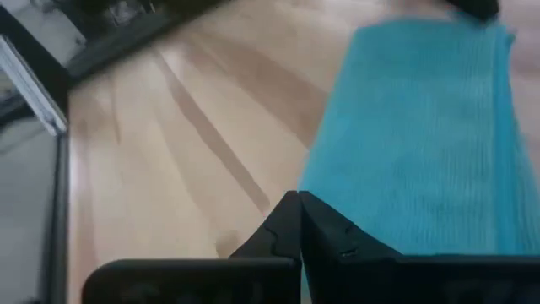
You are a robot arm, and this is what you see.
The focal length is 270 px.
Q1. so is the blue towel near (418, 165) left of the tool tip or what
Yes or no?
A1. No

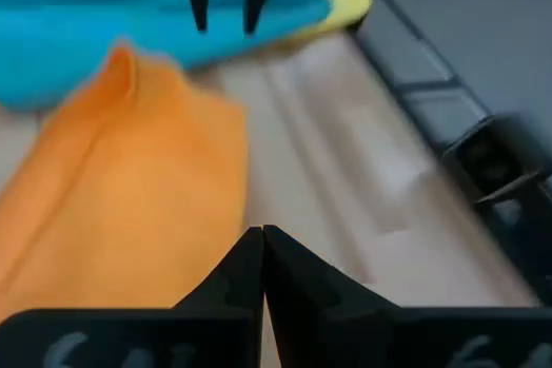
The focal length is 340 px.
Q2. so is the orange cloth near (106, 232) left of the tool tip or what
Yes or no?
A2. Yes

